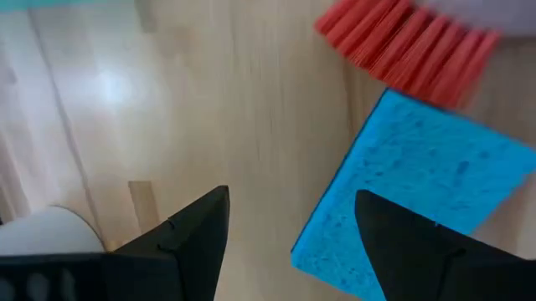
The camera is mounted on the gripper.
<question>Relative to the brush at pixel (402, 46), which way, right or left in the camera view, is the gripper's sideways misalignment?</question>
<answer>left</answer>
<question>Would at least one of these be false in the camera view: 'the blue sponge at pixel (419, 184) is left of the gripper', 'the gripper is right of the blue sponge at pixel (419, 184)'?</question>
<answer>yes</answer>
